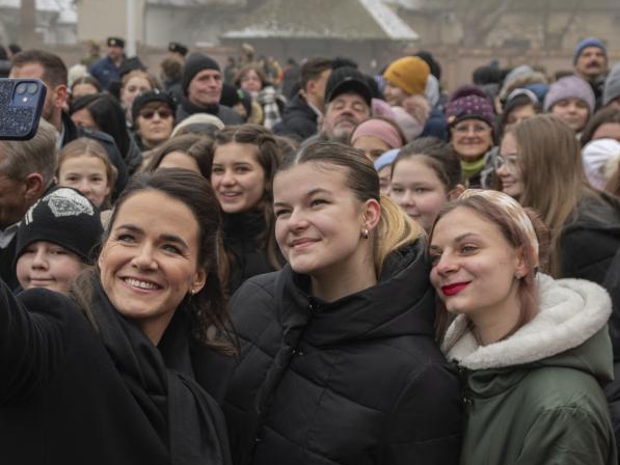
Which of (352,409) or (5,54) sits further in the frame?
(5,54)

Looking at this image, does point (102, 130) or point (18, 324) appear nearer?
point (18, 324)

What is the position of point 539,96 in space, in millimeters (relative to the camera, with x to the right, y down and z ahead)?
(1928, -1179, 9592)

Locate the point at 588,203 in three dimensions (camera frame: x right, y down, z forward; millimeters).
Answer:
(1245, -131, 5141)

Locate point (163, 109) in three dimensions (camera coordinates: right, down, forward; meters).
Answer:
(-1.13, -0.96, 8.09)

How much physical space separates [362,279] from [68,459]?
107cm

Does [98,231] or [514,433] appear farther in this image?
[98,231]

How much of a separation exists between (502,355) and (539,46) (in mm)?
59646

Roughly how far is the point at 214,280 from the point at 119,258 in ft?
1.04

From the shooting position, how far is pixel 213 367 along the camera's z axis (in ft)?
8.87

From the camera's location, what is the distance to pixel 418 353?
2739 millimetres

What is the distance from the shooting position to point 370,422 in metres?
2.63

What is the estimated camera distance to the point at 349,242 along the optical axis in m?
2.90

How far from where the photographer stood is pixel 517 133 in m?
5.16

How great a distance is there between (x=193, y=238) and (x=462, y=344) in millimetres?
830

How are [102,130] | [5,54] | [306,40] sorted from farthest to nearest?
[306,40], [5,54], [102,130]

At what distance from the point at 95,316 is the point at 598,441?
4.11 ft

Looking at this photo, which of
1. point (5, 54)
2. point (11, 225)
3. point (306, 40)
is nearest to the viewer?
point (11, 225)

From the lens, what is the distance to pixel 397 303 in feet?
9.13

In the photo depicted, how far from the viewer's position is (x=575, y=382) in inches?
107

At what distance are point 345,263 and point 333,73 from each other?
5277 mm

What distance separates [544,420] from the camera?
263 cm

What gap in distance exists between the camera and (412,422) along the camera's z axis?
2654 mm
